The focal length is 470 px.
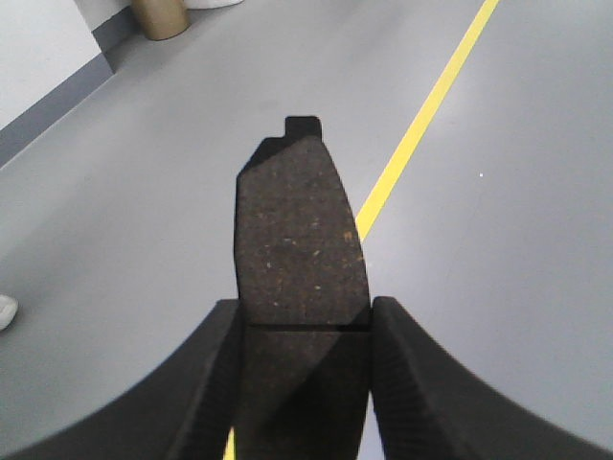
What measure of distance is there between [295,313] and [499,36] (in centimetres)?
212.0

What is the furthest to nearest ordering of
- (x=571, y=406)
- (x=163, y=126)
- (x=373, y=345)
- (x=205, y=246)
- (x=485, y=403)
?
(x=163, y=126)
(x=205, y=246)
(x=571, y=406)
(x=373, y=345)
(x=485, y=403)

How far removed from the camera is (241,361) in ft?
0.387

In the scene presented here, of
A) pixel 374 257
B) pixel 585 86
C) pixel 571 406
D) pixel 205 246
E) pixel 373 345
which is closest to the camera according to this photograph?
pixel 373 345

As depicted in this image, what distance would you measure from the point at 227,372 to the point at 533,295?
120.7 centimetres

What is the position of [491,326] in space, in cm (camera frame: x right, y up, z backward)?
(43.5, -26.2, -112.2)

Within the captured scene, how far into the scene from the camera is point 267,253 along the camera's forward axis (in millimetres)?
125

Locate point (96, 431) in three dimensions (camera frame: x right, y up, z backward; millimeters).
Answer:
(-31, -33, -72)

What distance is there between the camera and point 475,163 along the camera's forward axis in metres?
1.489

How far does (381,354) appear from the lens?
0.111m

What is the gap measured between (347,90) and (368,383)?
1844mm

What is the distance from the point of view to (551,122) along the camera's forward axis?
5.098 ft

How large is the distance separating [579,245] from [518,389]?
438 mm

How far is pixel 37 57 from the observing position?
200.9 centimetres

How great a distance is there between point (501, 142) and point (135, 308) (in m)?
1.225

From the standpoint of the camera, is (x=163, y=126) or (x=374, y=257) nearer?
(x=374, y=257)

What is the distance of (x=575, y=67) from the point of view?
5.648 feet

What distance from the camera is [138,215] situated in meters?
1.624

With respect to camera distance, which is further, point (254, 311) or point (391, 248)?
point (391, 248)

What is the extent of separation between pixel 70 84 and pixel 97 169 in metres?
0.570

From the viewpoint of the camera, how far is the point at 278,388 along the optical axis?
0.119m

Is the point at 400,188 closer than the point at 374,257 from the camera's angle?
No

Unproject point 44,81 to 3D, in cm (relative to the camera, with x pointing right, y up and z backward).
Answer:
(-111.9, 56.9, -205.9)
